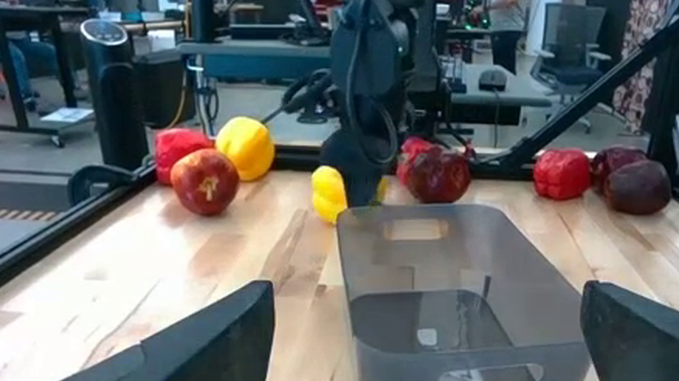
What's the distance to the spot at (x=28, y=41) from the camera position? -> 468.8cm
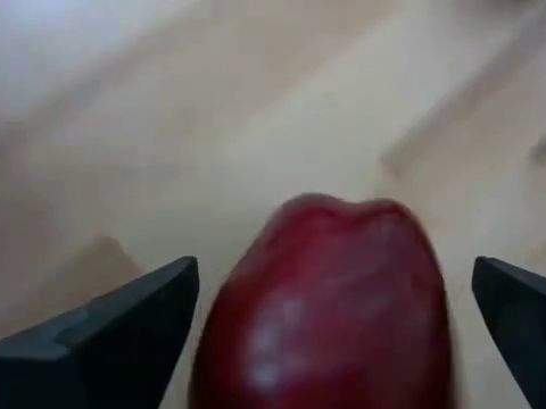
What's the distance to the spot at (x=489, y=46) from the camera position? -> 17.2cm
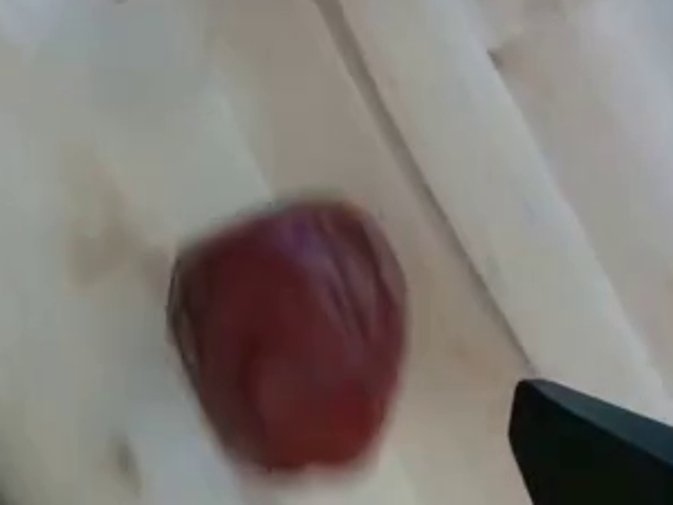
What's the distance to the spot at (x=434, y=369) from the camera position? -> 26.6cm
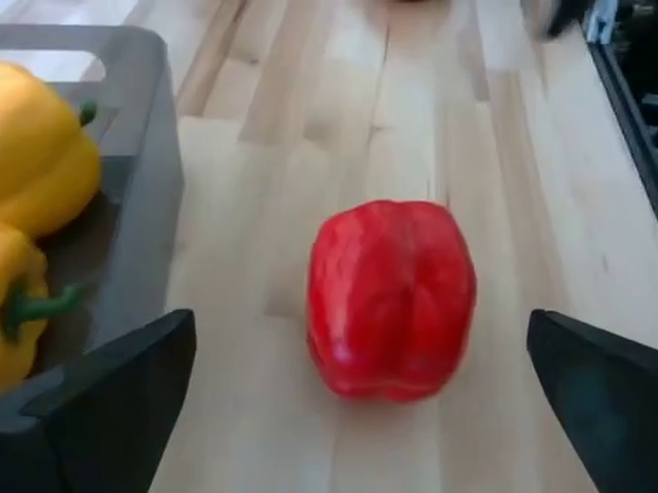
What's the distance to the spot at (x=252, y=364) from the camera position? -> 20.9cm
